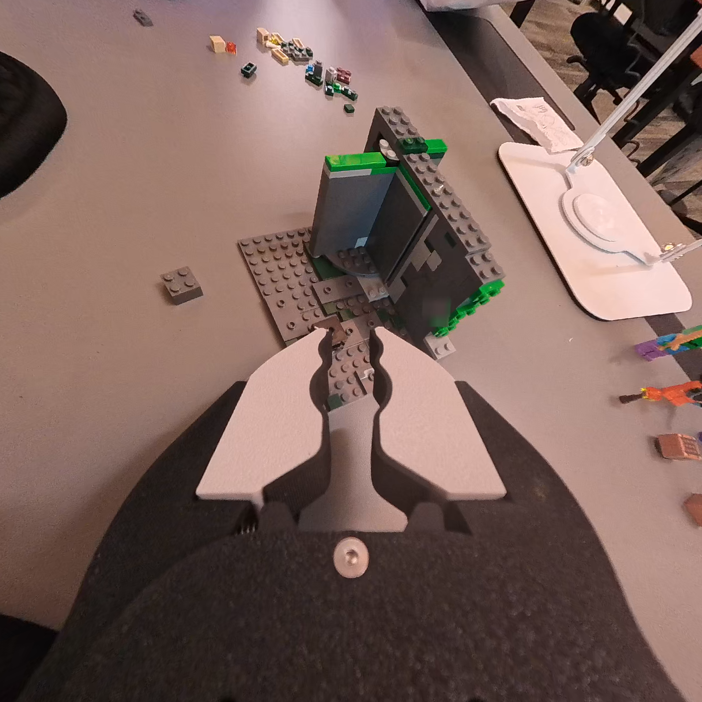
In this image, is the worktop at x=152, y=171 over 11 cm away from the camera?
Yes.

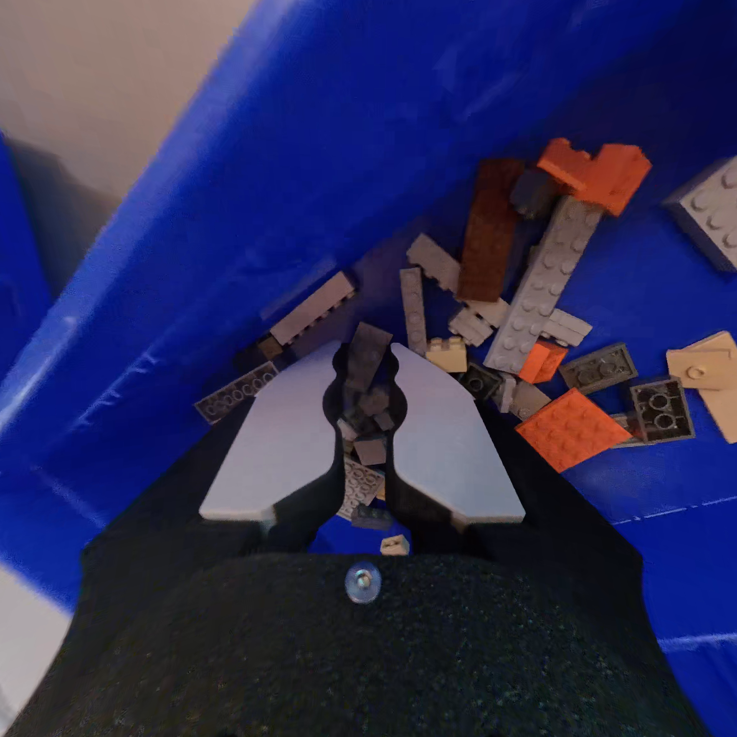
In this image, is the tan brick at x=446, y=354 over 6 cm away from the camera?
Yes.

